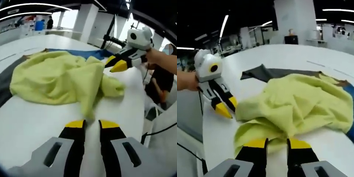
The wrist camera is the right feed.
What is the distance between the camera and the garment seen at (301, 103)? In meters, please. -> 0.191 meters.
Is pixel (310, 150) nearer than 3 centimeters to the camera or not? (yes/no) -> no
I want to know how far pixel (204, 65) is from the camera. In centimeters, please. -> I'd say 19.9 centimeters.
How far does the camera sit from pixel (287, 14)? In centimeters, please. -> It's about 235.4 centimeters away.
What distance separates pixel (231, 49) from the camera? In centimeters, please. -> That's 488.7 centimeters.
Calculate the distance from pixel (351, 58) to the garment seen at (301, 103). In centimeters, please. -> Around 73.2 centimeters, point to point.
